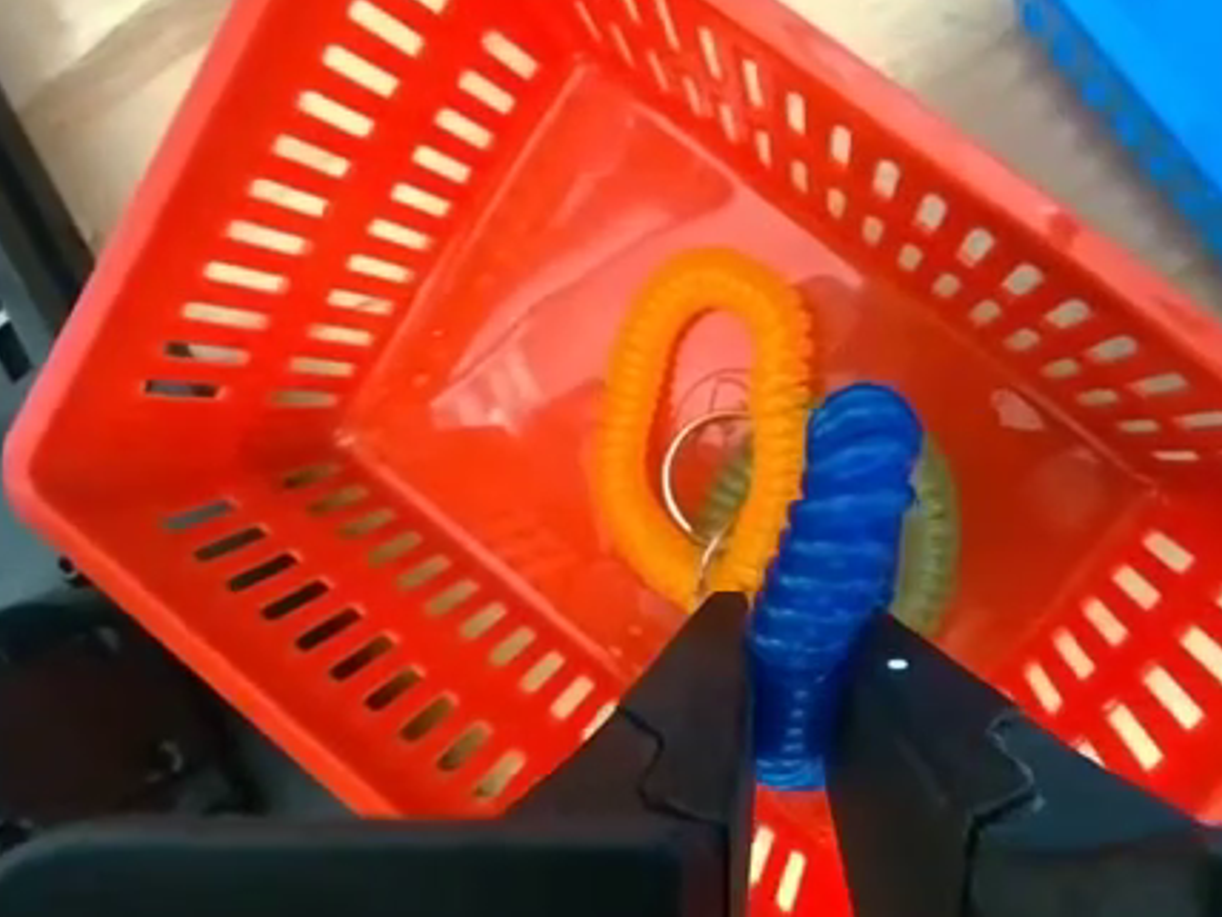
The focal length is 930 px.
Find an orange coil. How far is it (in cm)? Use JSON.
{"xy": [709, 281], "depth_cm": 15.0}
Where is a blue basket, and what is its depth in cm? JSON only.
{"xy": [1160, 64], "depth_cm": 9.3}
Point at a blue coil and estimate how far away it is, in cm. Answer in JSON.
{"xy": [832, 578], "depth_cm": 8.6}
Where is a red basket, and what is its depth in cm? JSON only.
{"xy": [481, 124], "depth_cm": 15.5}
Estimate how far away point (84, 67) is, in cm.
18.5
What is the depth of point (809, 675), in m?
0.088
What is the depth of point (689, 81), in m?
0.136
